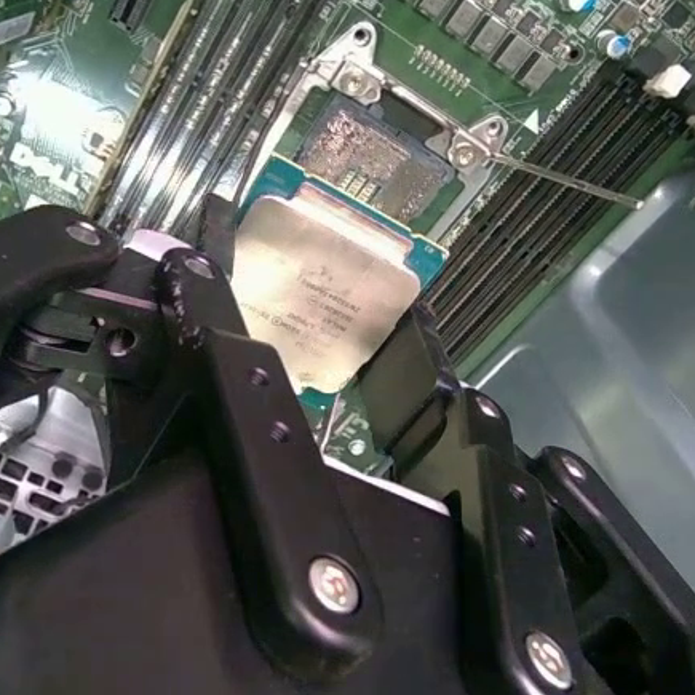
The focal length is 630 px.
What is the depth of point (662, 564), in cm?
9.6
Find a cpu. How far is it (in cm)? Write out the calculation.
Location: (326, 294)
Edge pixels: (236, 239), (391, 330)
Size in pixels = √((391 − 236)² + (330 − 239)²) = 180 px
Actual size ≈ 4.1 cm
Distance from the camera = focal length × actual size ÷ size in pixels = 630 × 4.1 ÷ 180 = 14.3 cm
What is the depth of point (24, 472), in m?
0.319
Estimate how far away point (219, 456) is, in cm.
7.5
